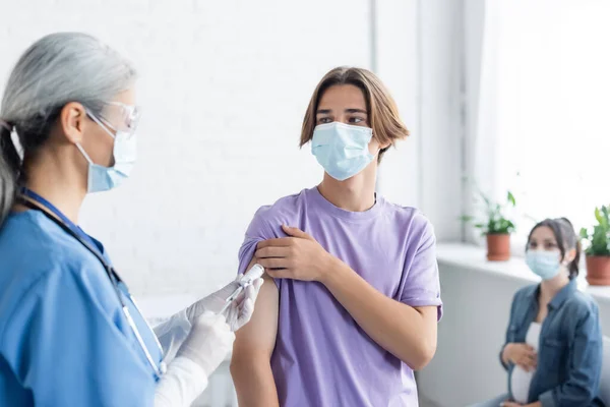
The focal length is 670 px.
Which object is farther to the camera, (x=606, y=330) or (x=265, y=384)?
(x=606, y=330)

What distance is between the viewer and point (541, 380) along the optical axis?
80.4 inches

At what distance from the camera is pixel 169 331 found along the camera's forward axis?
4.35 feet

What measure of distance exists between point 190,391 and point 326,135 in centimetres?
56

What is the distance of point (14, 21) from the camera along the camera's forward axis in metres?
2.66

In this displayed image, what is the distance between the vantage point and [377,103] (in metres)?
1.29

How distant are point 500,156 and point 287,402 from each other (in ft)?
7.31

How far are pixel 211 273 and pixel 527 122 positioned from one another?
61.7 inches

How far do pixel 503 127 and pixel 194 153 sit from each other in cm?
142

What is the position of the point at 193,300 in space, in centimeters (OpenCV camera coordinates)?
(-46, 41, 279)

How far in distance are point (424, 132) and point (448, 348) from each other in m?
1.04

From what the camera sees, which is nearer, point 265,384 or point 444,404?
point 265,384

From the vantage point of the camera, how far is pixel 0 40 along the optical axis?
104 inches

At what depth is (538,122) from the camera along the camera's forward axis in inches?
116

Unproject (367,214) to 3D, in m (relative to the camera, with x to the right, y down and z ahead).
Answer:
(0.12, 0.02, 1.29)

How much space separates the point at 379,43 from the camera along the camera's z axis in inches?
126

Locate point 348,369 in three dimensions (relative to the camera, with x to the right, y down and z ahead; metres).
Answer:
(0.08, 0.29, 1.18)

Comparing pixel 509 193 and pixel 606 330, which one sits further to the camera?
pixel 509 193

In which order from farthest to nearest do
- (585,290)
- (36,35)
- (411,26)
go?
(411,26) > (36,35) > (585,290)

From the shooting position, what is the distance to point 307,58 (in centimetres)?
310

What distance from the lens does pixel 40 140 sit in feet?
3.07

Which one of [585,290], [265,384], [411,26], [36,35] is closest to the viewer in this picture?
[265,384]

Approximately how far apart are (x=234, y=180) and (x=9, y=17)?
1.12m
